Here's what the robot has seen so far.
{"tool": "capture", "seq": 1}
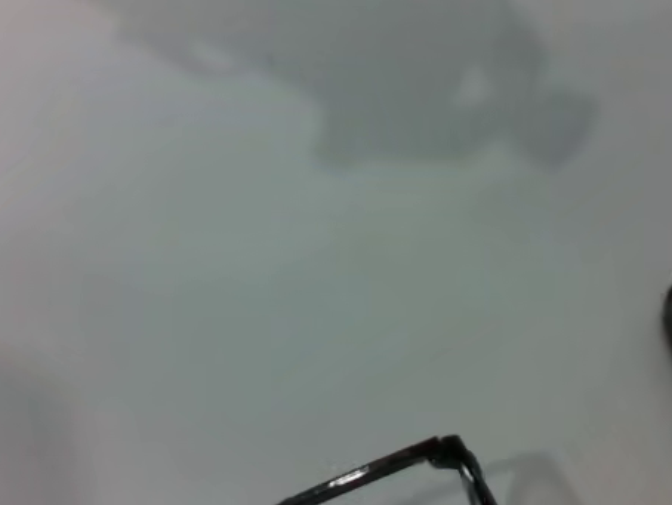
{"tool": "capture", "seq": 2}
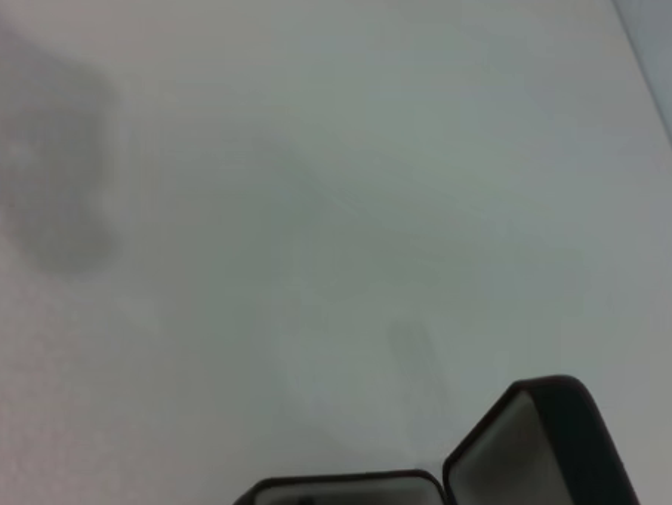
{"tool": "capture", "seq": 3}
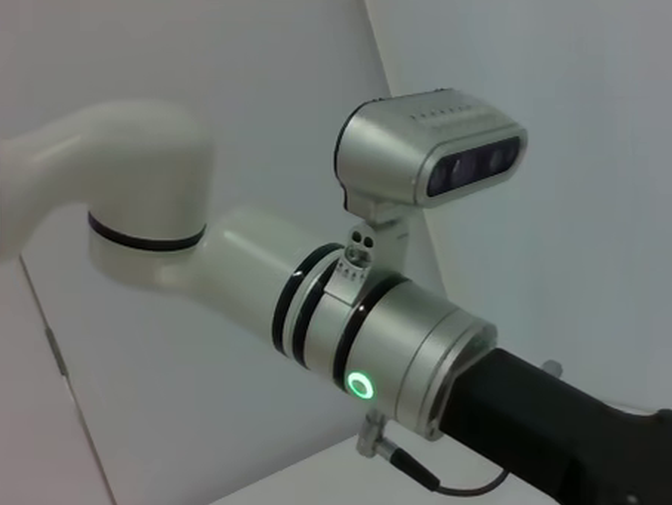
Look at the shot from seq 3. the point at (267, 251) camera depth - 17.4 inches
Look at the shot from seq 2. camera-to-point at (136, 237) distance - 10.5 inches
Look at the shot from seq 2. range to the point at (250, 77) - 13.3 inches
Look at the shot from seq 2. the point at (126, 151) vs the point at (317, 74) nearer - The point at (126, 151)
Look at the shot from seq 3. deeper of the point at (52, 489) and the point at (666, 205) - The point at (52, 489)
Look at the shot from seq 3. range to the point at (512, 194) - 31.6 inches
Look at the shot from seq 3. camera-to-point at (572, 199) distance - 29.4 inches
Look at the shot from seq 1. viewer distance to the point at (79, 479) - 10.8 inches
